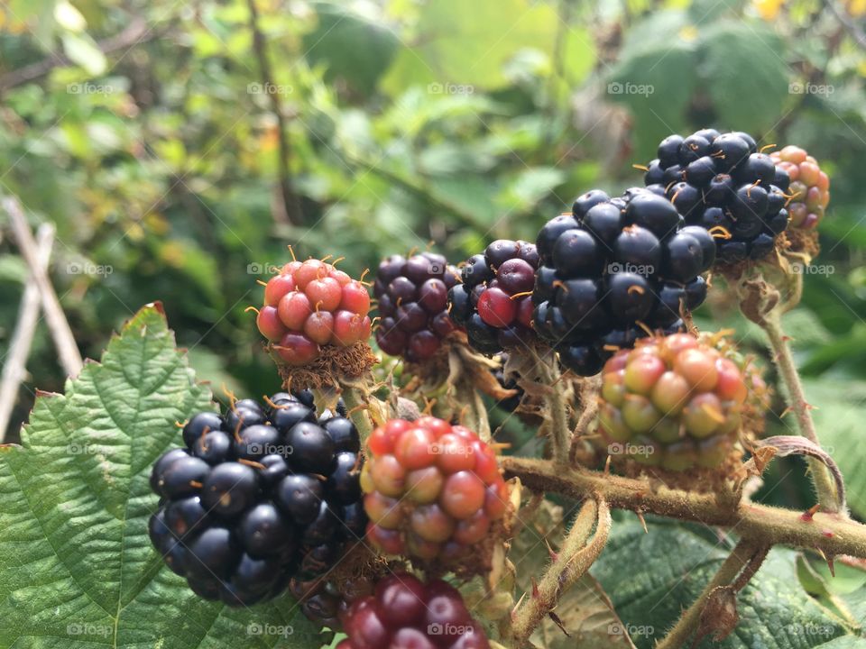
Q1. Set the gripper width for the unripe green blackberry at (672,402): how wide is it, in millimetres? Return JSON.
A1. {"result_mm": 13}

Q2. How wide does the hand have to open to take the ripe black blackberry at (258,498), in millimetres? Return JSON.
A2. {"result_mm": 21}

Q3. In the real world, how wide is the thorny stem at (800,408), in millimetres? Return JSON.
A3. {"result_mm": 2}

